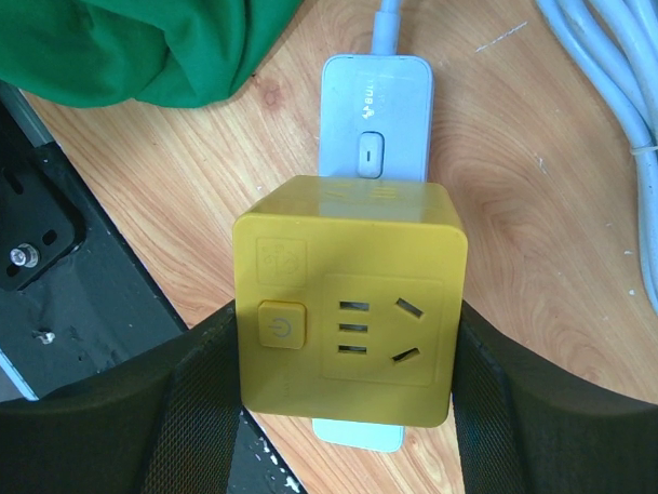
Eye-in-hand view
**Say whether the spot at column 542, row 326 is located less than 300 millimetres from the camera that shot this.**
Yes.

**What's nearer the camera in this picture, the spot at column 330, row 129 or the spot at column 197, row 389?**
The spot at column 197, row 389.

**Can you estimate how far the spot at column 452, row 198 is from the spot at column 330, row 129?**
63 millimetres.

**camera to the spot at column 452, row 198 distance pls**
205 millimetres.

